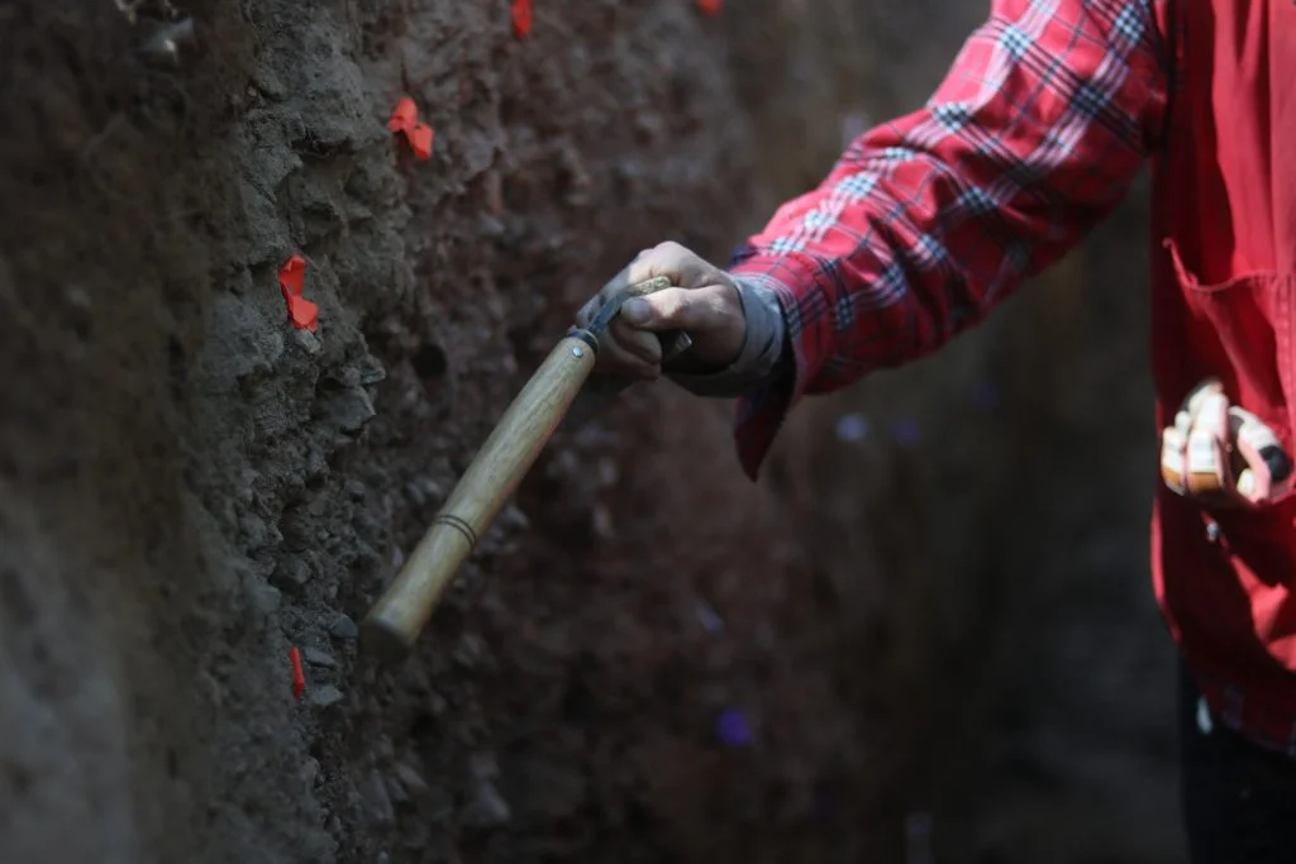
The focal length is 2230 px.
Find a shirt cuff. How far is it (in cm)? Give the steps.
Position in the image: (752, 347)
Edges: (715, 396), (776, 294)
Size in the image = √((776 - 715)² + (396 - 294)²) = 119 px
True size ≈ 7.0 cm
Depth = focal length · true size / size in the image = 2230 · 7.0 / 119 = 131.2 cm
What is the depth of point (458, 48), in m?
1.49
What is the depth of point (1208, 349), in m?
1.34
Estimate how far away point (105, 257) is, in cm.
110.7
